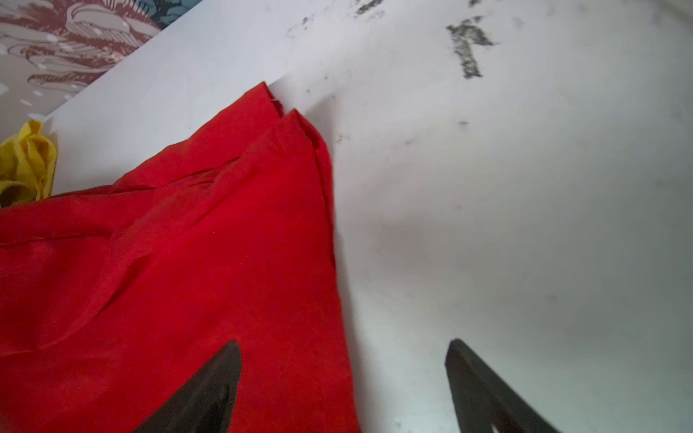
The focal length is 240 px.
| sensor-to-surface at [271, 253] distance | 7.0 inches |
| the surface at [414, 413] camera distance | 5.4 inches |
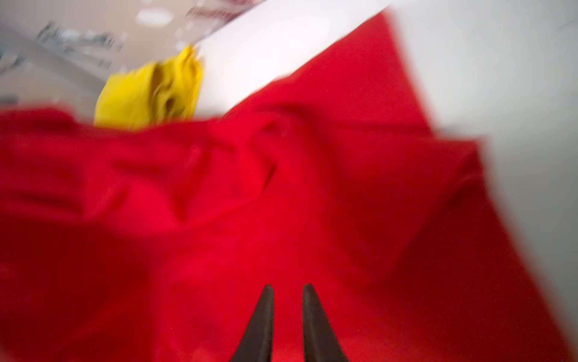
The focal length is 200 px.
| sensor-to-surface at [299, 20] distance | 10.0 inches |
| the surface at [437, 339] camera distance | 4.8 inches |
